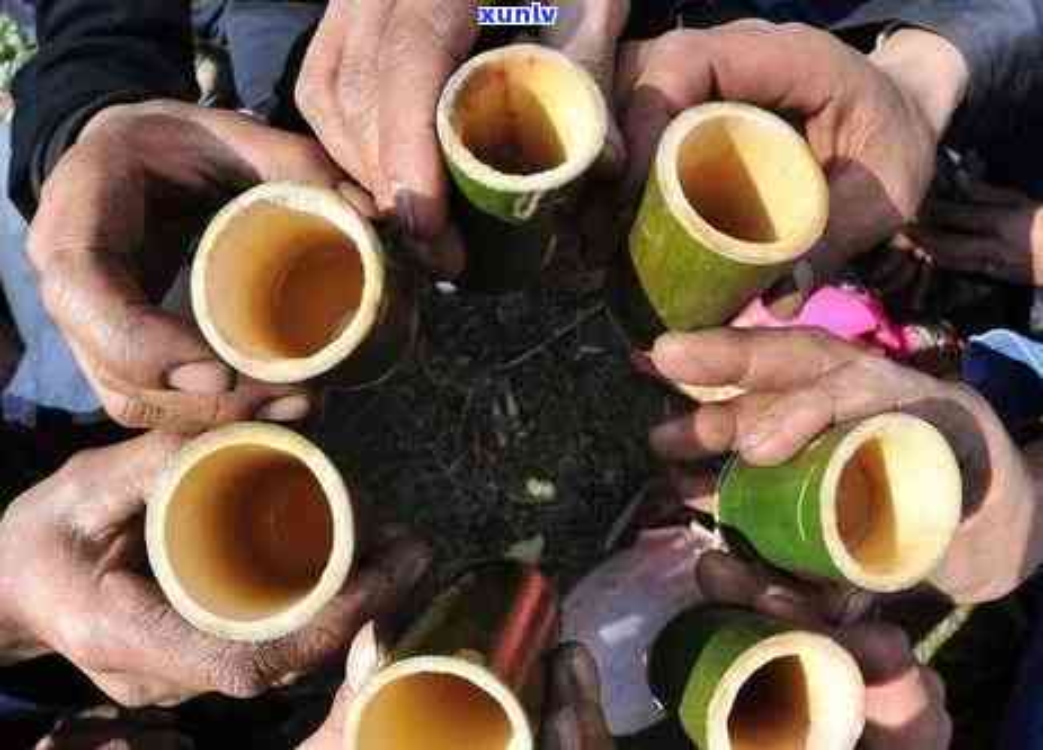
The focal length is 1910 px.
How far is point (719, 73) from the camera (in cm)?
69.3
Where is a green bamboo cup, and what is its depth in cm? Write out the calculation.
Pixel: (516, 156)
Opposite edges: (496, 291), (535, 46)
Span in the image = √((535 - 496)² + (291 - 46)²) = 248 px
True span ≈ 8.1 cm
Depth = focal length × true span / span in the image = 1910 × 8.1 / 248 = 62.4 cm
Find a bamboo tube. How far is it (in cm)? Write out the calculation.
Pixel: (717, 224)
Opposite edges: (647, 345), (776, 118)
Span in the image = √((776 - 647)² + (345 - 118)²) = 261 px
True span ≈ 8.5 cm
Depth = focal length × true span / span in the image = 1910 × 8.5 / 261 = 62.2 cm
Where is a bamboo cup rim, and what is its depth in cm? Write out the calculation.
Pixel: (332, 503)
Opposite edges: (242, 640), (260, 422)
Span in the image = √((260 - 242)² + (640 - 422)²) = 219 px
True span ≈ 6.7 cm
Depth = focal length × true span / span in the image = 1910 × 6.7 / 219 = 58.4 cm
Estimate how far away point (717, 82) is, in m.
0.70
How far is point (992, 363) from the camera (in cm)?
81.4
